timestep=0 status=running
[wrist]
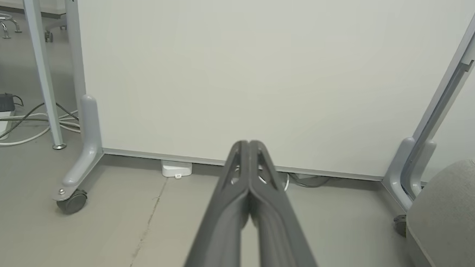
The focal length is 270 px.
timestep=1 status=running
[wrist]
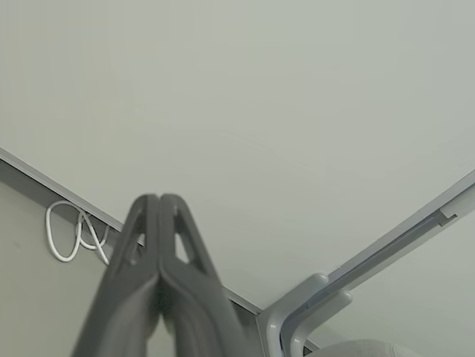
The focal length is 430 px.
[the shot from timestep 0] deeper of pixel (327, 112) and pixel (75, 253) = Pixel (327, 112)
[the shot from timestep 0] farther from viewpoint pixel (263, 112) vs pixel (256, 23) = Pixel (263, 112)
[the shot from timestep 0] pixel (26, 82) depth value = 1355mm
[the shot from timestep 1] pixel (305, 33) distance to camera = 671mm
